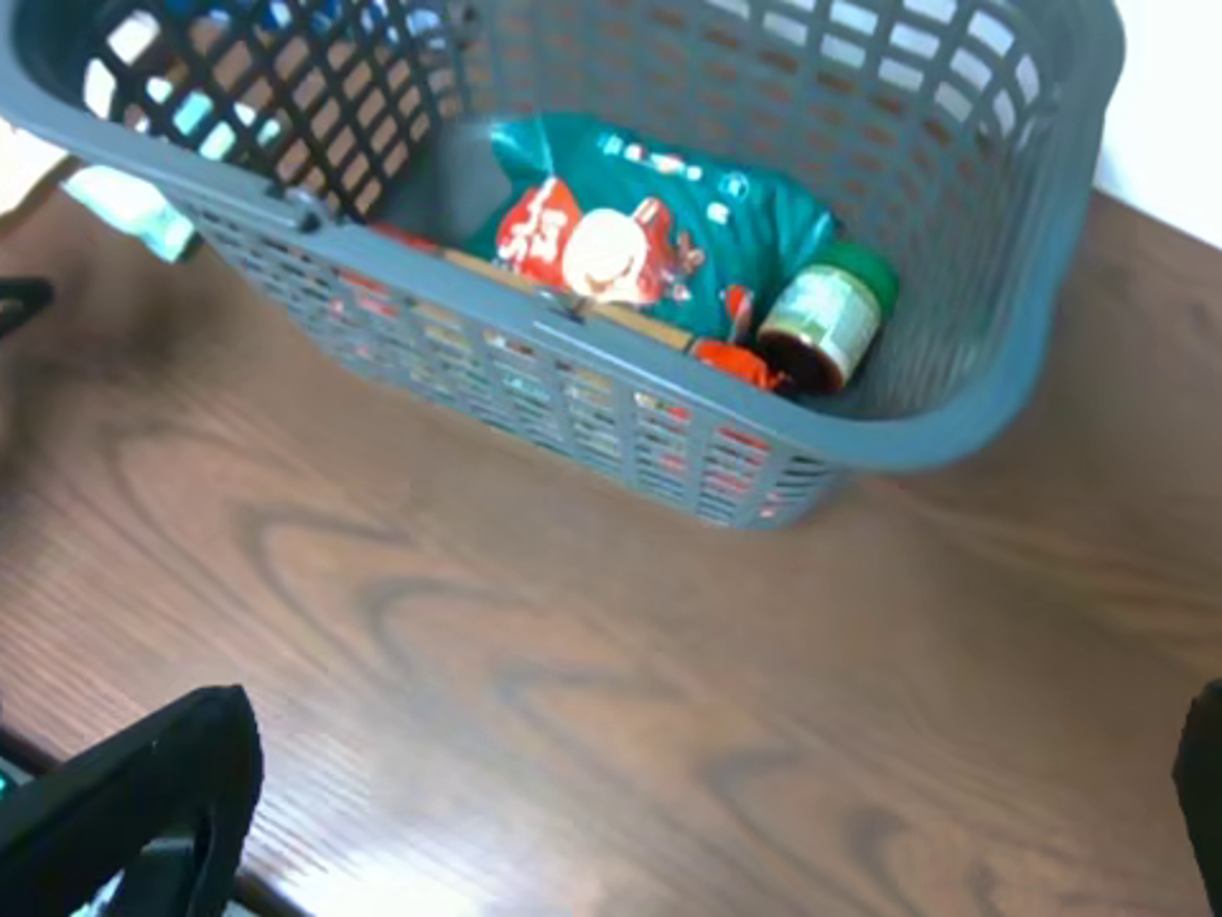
the teal packet at (642, 225) depth - 51.7cm
the teal packet at (642, 225) size along longest axis - 21.6cm
